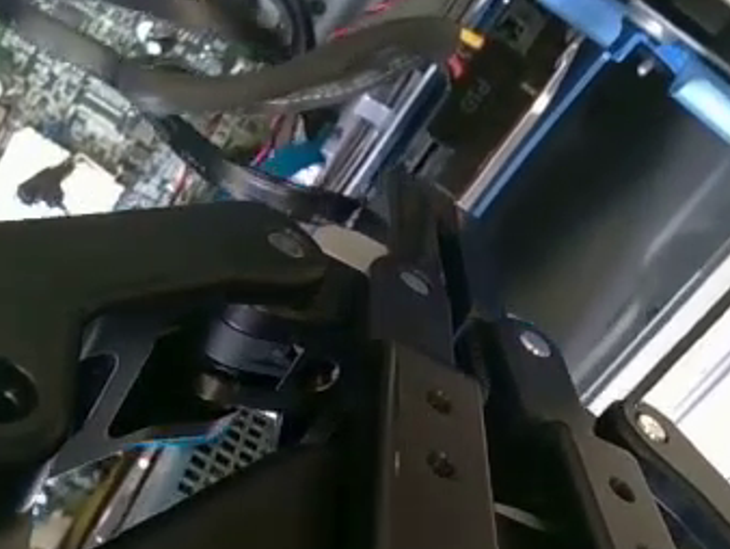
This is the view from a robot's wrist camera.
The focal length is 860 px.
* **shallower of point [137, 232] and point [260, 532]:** Point [260, 532]
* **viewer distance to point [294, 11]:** 299 mm
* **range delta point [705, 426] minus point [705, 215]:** 180 mm
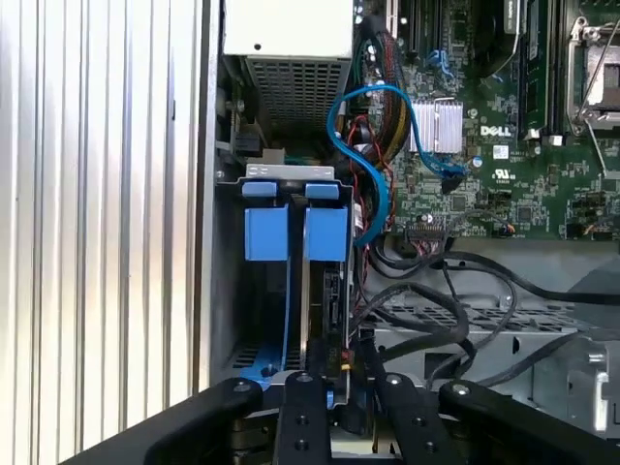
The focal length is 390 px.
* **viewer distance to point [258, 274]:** 333 mm
